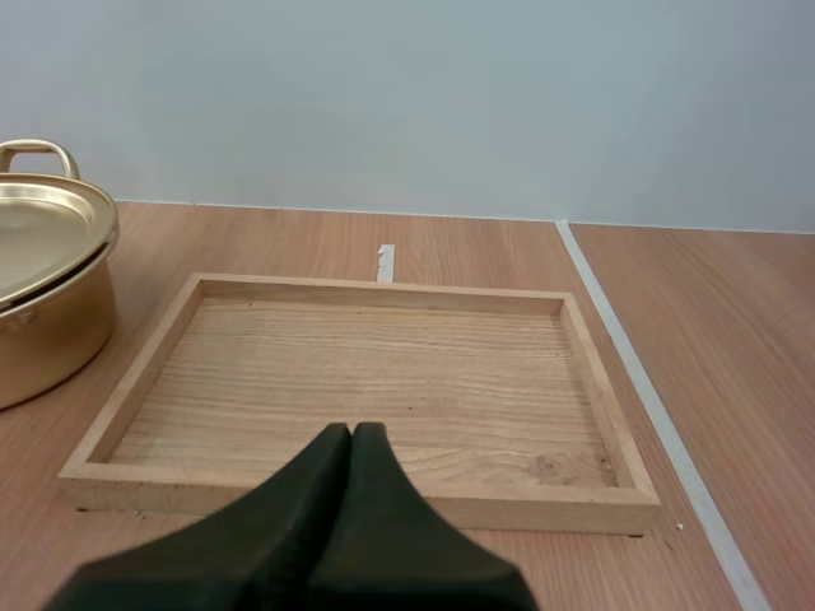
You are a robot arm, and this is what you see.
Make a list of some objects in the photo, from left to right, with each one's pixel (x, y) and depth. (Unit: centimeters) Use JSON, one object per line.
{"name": "gold metal pot", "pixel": [57, 236], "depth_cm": 27.4}
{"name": "wooden tray", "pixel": [501, 407], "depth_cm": 27.4}

